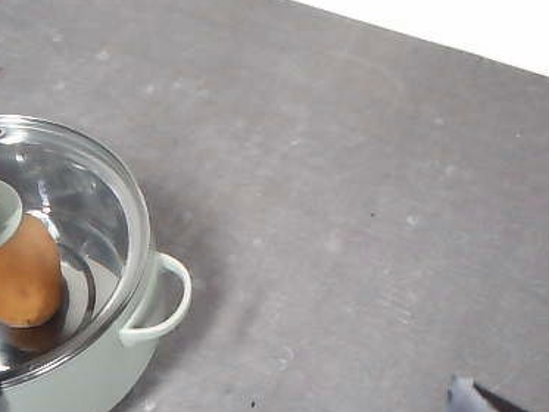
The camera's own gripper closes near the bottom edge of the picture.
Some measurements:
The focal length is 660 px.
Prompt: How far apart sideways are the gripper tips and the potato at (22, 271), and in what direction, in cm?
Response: left by 15.4 centimetres

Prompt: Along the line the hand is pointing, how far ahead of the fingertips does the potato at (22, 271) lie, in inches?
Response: ~13.6 inches

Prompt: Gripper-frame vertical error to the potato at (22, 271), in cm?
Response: down by 11.3 centimetres

